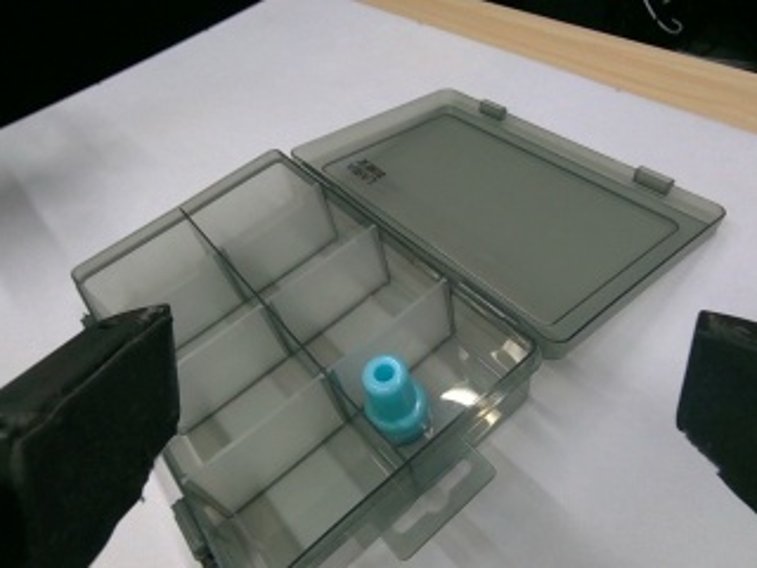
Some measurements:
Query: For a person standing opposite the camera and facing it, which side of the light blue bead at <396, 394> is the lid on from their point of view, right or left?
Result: Left.
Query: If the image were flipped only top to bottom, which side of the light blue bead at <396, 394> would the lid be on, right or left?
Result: Right.
